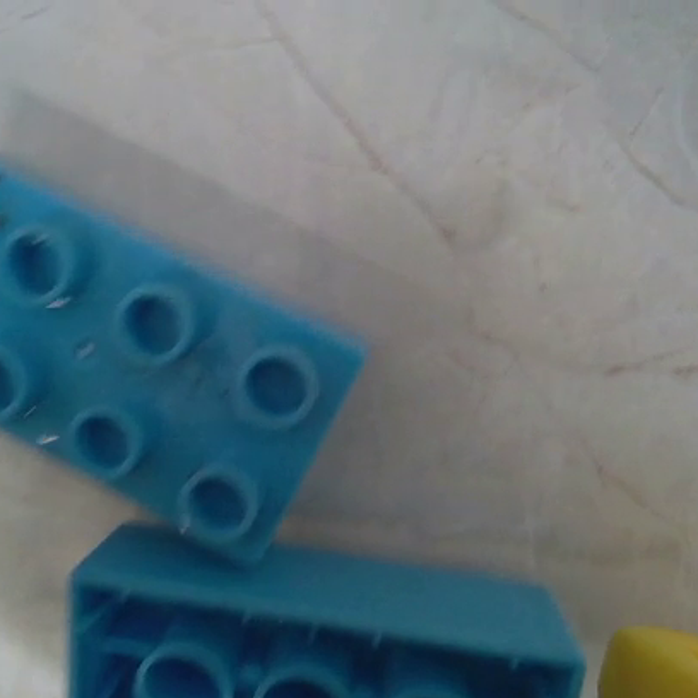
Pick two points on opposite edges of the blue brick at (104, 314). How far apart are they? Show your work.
True span ≈ 3.1 cm
Endpoints: (36, 446), (145, 236)
Span in pixels = √((145 - 36)² + (446 - 236)²) = 237 px
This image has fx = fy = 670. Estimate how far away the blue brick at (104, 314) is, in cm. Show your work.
Distance from the camera = focal length × true span / span in pixels = 670 × 3.1 / 237 = 8.8 cm
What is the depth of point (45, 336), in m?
0.086
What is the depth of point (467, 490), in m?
0.099
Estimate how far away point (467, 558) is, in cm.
10.1
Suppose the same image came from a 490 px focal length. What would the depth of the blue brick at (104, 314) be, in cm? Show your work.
Distance from the camera = focal length × true span / span in pixels = 490 × 3.1 / 237 = 6.4 cm
